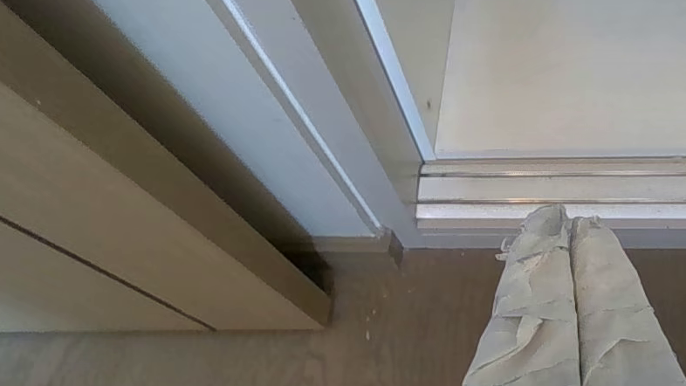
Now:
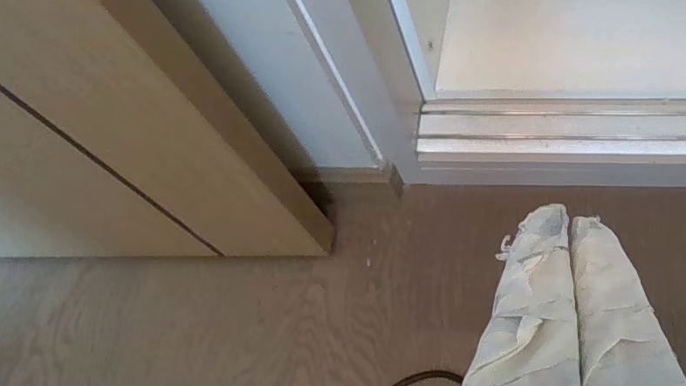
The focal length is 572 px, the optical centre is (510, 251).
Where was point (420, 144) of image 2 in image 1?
[419, 210]
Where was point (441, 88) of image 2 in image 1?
[440, 149]
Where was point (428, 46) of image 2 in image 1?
[426, 106]
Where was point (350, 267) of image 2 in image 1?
[349, 341]
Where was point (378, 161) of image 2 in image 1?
[375, 230]
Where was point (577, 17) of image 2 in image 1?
[583, 69]
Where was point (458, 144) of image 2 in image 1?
[460, 209]
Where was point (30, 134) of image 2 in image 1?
[0, 237]
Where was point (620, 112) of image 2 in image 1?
[630, 172]
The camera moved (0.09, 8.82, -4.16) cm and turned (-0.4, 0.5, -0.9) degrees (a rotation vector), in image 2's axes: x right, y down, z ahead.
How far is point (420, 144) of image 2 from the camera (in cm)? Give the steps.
Same point in image 1: (419, 210)
Lens distortion: small
Without the rotation = (419, 210) rotated by (0.4, -0.5, 0.9) degrees = (415, 204)
Disparity in y = 204 - 144 = 60 px
Pixels from centre = 204 - 251 = -47 px
Depth = (focal length * move down - pixels from centre * move ahead) / disparity = (572 * 8.82 - (-47) * (-4.16)) / 60 = (5045.04 - 195.52) / 60 = 4849.52 / 60 = 80.8 cm
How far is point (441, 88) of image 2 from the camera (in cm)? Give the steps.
Same point in image 1: (440, 149)
Lens distortion: small
Without the rotation = (440, 149) rotated by (0.4, -0.5, 0.9) degrees = (436, 144)
Disparity in y = 144 - 88 = 56 px
Pixels from centre = 144 - 251 = -107 px
Depth = (focal length * move down - pixels from centre * move ahead) / disparity = (572 * 8.82 - (-107) * (-4.16)) / 56 = (5045.04 - 445.12) / 56 = 4599.92 / 56 = 82.1 cm
